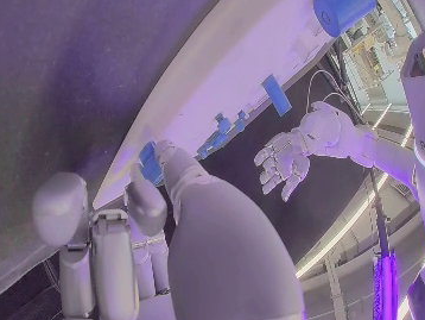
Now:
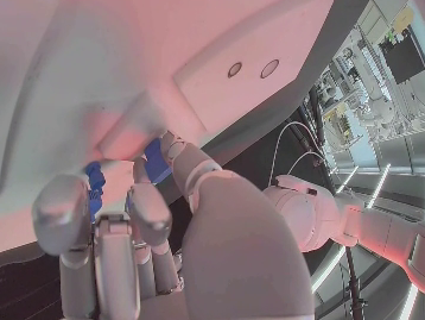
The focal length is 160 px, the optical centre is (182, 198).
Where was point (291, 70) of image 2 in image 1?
[317, 50]
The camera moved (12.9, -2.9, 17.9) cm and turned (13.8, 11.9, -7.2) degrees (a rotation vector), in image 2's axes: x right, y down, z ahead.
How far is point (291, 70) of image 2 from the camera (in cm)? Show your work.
In image 1: (317, 50)
Lens distortion: too large to triangulate
Depth by eye ≈ 15.1 cm
